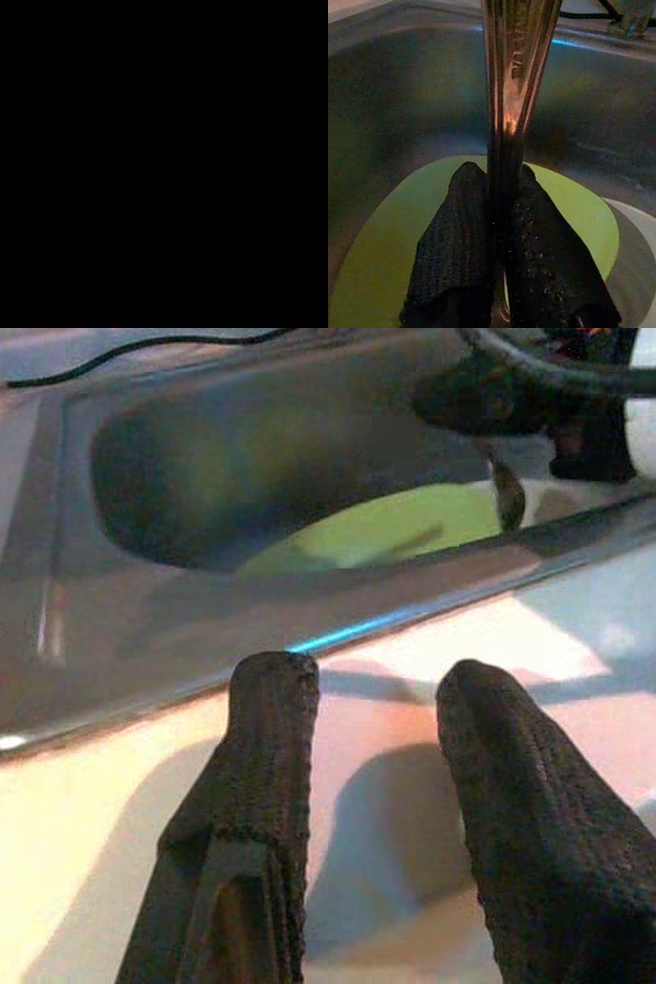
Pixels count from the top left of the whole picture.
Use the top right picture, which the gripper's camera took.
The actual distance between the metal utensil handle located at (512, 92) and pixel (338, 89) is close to 21.4 cm.
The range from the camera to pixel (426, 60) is 31.2 cm.
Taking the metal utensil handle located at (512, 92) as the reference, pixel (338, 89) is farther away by 16.3 cm.
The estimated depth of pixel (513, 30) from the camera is 6.9 cm.
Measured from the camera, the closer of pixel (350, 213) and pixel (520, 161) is pixel (520, 161).
